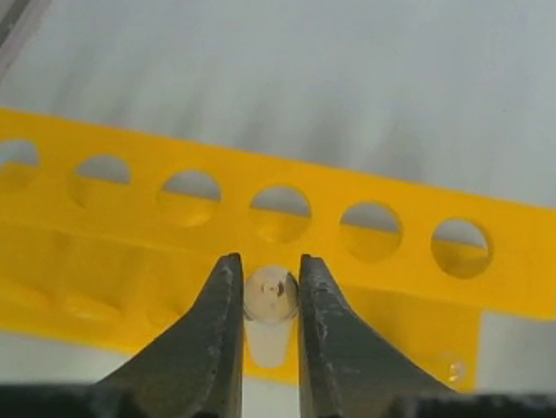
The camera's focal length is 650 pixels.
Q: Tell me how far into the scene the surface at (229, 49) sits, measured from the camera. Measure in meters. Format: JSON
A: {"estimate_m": 0.332}
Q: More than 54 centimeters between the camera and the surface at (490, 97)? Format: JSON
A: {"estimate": false}
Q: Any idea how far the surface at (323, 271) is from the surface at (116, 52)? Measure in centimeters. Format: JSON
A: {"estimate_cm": 23.3}
